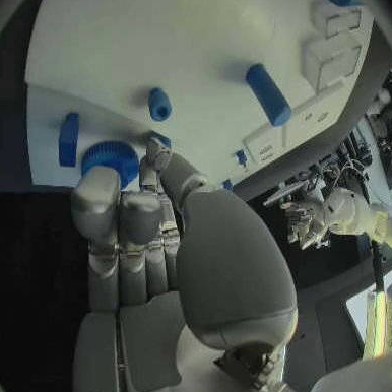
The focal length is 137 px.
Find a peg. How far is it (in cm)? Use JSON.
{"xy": [159, 103], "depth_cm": 6.4}
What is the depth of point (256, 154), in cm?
20.3
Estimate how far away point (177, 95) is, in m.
0.079
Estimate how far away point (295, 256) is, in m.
2.146
